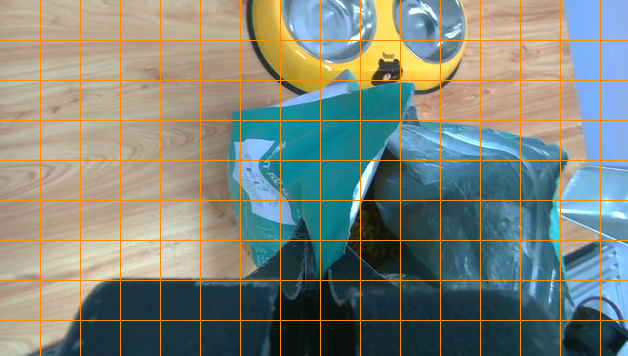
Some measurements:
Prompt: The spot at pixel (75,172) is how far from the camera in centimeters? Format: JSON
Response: {"estimate_cm": 36.9}

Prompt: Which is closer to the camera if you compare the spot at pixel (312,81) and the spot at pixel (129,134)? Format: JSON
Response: {"estimate": "spot at pixel (129,134)"}

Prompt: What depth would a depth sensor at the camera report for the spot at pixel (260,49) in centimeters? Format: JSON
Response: {"estimate_cm": 44.2}

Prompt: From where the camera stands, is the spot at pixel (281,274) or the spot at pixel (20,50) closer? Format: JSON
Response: {"estimate": "spot at pixel (281,274)"}

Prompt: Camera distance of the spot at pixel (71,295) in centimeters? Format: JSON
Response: {"estimate_cm": 36.8}

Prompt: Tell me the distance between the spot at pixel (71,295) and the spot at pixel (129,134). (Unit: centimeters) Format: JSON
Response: {"estimate_cm": 19.9}

